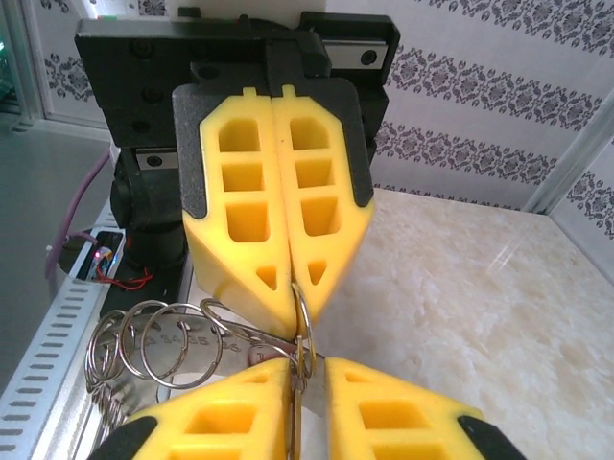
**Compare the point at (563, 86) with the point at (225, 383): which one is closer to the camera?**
The point at (225, 383).

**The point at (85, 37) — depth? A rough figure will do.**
99 millimetres.

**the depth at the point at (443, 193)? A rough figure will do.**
823 millimetres.

